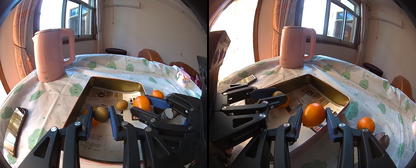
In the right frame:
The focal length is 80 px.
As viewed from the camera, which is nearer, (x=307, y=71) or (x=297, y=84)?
(x=297, y=84)

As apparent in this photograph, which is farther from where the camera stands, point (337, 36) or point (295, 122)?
point (337, 36)

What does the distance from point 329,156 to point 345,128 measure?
85mm

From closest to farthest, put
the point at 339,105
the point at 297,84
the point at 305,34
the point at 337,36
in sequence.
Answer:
the point at 339,105 → the point at 297,84 → the point at 305,34 → the point at 337,36

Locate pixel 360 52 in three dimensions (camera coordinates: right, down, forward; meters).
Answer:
(1.279, -1.014, 1.734)

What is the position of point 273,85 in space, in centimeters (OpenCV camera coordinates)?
(-9.7, -0.8, 17.4)

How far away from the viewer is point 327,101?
214 mm

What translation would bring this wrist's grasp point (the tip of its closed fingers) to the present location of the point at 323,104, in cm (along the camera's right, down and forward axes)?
(2.6, 0.4, 7.5)

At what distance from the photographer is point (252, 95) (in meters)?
0.10

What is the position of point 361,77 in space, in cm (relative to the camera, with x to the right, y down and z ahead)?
(21.1, -4.9, 30.2)

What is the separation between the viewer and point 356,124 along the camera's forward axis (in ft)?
0.52

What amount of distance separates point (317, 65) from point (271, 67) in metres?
0.25

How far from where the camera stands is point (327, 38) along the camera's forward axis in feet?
4.10

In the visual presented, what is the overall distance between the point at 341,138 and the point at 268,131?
0.07 meters

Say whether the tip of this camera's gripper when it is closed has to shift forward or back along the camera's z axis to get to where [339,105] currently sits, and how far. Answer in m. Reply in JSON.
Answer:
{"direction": "forward", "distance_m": 0.069}

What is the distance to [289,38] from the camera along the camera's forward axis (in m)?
0.30

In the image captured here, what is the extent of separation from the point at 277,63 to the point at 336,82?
335 mm

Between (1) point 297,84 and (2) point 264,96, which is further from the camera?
(1) point 297,84

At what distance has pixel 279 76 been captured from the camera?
0.30 m

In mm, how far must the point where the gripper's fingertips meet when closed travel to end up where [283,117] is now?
80

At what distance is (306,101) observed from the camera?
0.21 metres

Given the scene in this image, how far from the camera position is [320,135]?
11.4 cm

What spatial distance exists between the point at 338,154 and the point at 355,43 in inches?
94.33

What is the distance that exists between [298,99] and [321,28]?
1.45 meters

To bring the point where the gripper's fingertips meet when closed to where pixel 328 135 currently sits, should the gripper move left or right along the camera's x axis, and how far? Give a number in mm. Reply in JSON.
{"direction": "right", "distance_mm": 29}

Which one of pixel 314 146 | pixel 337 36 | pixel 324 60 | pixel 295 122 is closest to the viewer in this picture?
pixel 295 122

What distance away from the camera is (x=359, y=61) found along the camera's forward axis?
187.4cm
